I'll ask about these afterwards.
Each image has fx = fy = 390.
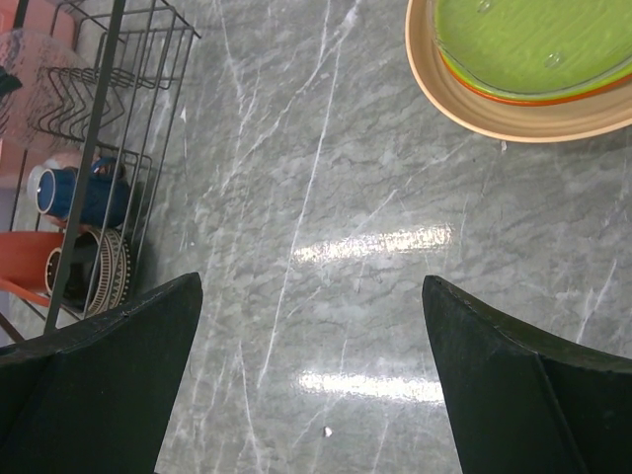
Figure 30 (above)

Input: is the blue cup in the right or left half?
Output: left
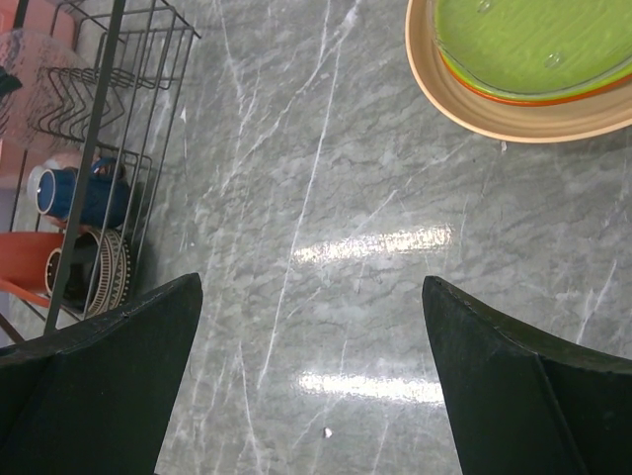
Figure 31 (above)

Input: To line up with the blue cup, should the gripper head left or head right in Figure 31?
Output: left
